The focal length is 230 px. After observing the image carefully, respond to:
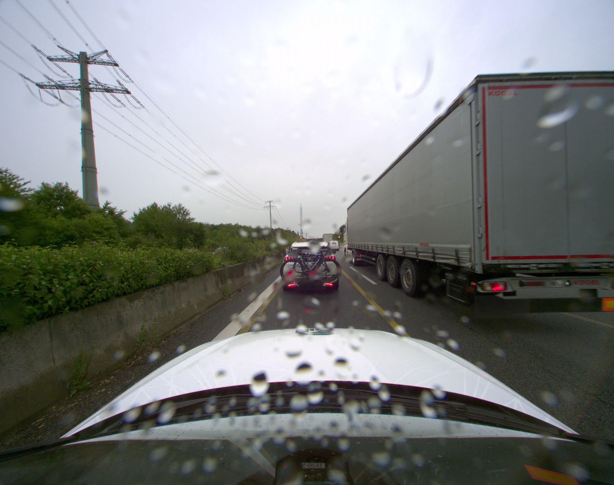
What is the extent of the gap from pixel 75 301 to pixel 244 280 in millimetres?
5818

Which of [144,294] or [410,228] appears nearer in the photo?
[144,294]

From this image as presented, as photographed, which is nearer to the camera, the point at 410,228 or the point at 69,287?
the point at 69,287

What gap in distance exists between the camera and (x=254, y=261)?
1006cm

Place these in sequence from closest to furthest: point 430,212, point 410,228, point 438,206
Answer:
point 438,206, point 430,212, point 410,228

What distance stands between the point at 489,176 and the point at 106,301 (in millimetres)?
5511

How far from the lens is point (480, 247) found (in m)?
3.45

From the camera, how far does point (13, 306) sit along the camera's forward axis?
1985 millimetres

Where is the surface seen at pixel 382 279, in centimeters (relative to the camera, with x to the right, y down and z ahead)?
(269, 142, 863)

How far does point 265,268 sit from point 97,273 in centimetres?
892

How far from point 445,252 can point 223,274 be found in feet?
18.7

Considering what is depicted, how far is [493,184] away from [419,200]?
7.17ft

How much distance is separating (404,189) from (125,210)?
4541cm

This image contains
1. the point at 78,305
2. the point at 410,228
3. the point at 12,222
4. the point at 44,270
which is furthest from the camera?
the point at 12,222

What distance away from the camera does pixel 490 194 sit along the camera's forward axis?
10.9 feet

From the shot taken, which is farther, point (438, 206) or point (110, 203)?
point (110, 203)

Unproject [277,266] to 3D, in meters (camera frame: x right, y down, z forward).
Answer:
(-2.14, 1.57, 14.72)

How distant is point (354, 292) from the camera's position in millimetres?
6884

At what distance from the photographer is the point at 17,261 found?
7.67 ft

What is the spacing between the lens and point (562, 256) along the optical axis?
10.5ft

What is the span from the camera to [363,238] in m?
11.6

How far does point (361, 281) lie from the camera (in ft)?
28.7

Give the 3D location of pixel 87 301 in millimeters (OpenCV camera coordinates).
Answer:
(-2679, 707, 2747)
